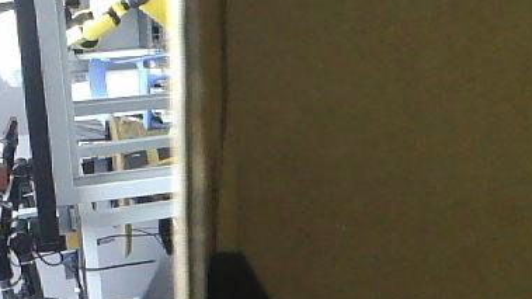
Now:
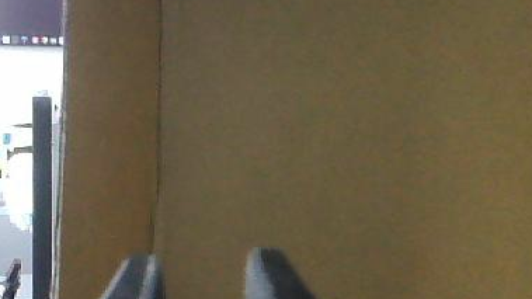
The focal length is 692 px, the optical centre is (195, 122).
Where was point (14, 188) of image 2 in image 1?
[2, 46]
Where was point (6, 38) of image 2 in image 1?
out of view
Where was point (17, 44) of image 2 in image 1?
out of view
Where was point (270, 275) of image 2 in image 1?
on the gripper
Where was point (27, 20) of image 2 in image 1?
out of view
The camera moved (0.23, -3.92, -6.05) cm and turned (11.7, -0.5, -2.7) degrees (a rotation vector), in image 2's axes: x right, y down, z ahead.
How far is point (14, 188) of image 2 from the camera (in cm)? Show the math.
Match in image 1: (2, 46)
Lens distortion: small
Corrected for the turn = (2, 46) rotated by (-11.7, 0.5, 2.7) degrees = (9, 179)
Parallax in y = 179 - 188 = -9 px, too small to triangulate
Depth: about 242.7 cm
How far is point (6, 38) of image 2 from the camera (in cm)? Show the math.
Match in image 1: out of view, so can't triangulate
Depth: about 536.5 cm
